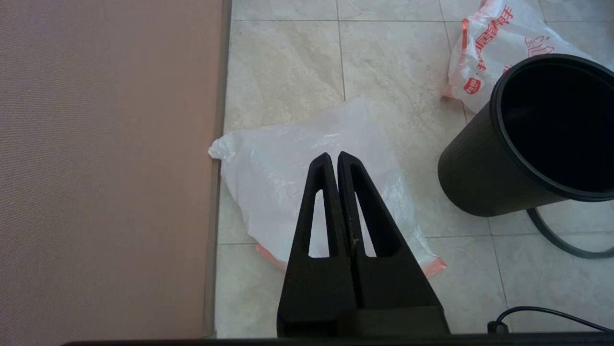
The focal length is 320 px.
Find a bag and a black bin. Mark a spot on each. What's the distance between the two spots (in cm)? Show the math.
Bag: pixel (506, 36), depth ≈ 68.4 cm
Black bin: pixel (512, 176), depth ≈ 47.9 cm
Offset across the image ≈ 33.0 cm
Depth offset = 68.4 − 47.9 = 20.5 cm
Total distance = √(offset across the image² + depth offset²) = √(33.0² + 20.5²) = 38.8 cm
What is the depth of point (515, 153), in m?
0.447
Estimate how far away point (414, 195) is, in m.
0.725
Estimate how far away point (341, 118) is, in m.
0.680
